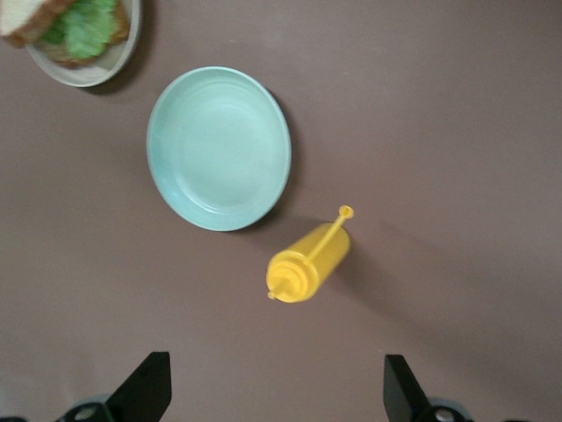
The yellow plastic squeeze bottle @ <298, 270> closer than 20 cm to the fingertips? yes
